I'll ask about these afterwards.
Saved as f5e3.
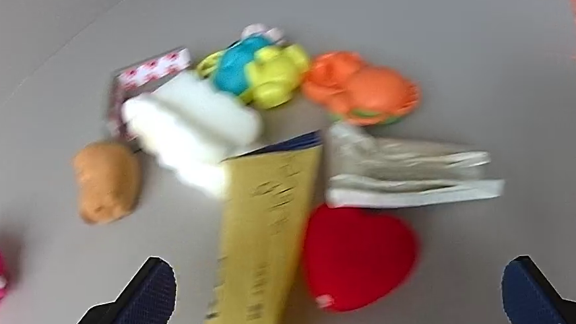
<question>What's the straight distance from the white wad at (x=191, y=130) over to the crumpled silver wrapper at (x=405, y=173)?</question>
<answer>Close to 10.8 cm.</answer>
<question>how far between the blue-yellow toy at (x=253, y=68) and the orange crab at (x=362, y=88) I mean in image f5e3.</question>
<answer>Around 6.8 cm.</answer>
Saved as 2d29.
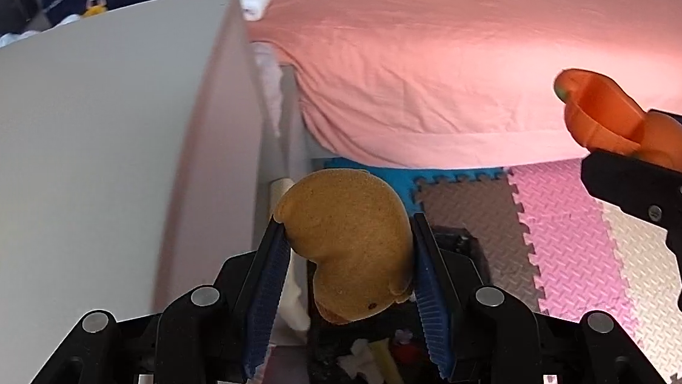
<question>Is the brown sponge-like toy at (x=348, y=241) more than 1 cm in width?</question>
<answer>Yep</answer>
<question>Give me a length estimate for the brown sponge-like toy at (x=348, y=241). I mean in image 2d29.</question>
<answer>Estimated 4.5 cm.</answer>
